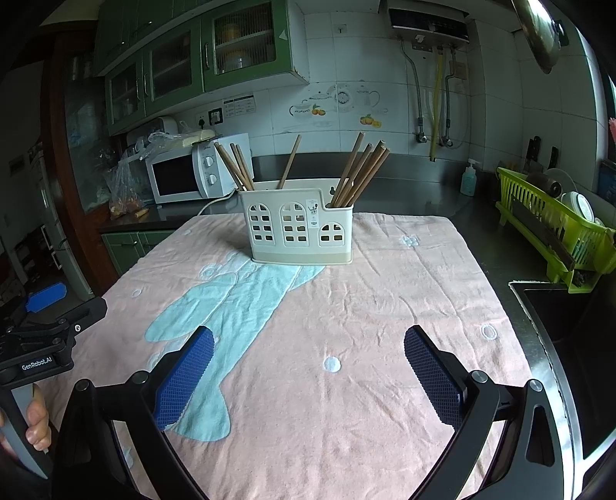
Horizontal move in the image needed to bring the white microwave near (193, 172) to the cream plastic utensil holder near (292, 228): right.
Pushing the white microwave near (193, 172) to the cream plastic utensil holder near (292, 228) moves it, in depth from the camera, closer
